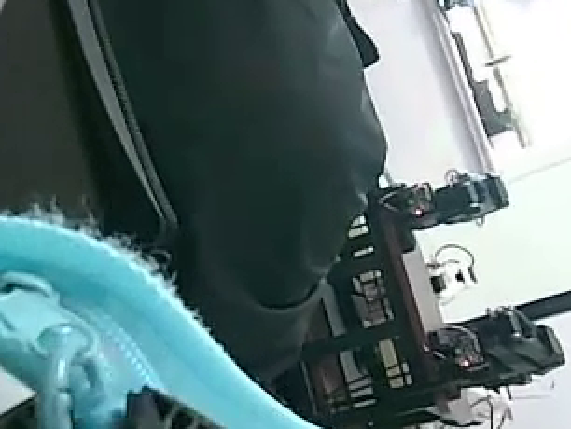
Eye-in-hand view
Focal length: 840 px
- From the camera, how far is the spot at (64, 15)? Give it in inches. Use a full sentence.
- Along the camera's viewing axis, the spot at (64, 15) is 22.2 in out.
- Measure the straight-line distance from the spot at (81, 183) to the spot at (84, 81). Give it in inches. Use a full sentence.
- A straight line from the spot at (81, 183) to the spot at (84, 81) would be 3.4 in long.
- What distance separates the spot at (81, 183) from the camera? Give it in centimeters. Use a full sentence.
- The distance between the lens and the spot at (81, 183) is 51.1 cm.
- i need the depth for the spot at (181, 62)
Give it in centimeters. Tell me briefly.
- The spot at (181, 62) sits 63.5 cm from the camera.
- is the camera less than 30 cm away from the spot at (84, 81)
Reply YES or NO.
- NO
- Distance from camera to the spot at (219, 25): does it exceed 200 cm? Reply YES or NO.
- NO
